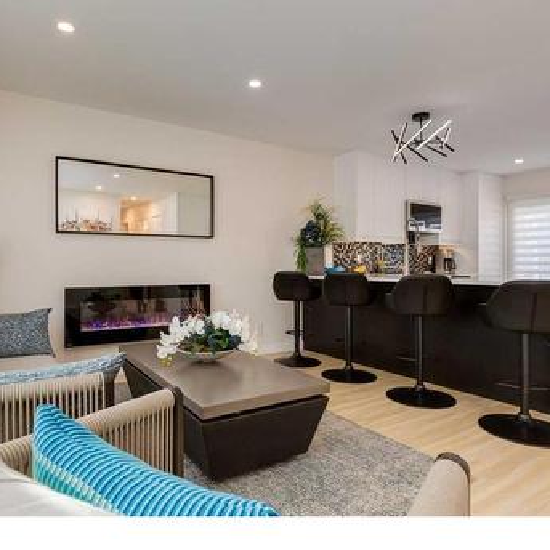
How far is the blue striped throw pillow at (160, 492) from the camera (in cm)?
57.2
